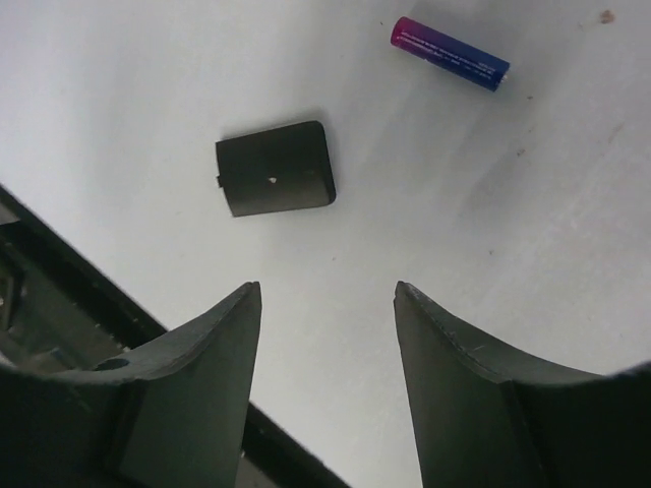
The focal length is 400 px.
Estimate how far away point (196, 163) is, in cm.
20.7
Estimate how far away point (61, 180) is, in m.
0.255
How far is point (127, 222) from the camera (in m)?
0.242
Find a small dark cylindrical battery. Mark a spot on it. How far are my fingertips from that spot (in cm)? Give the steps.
Where the fingertips would meet: at (326, 291), depth ~ 14.9 cm
Small dark cylindrical battery: at (425, 43), depth ~ 14.0 cm
Ahead = object depth - fingertip depth = 14.0 - 14.9 = -0.9 cm
Right of the fingertips ~ 3.5 cm
Down from the fingertips ~ -8.9 cm
Straight-line distance = sqrt(ahead**2 + right**2 + down**2) = sqrt((-0.9)**2 + 3.5**2 + (-8.9)**2) = 9.6 cm
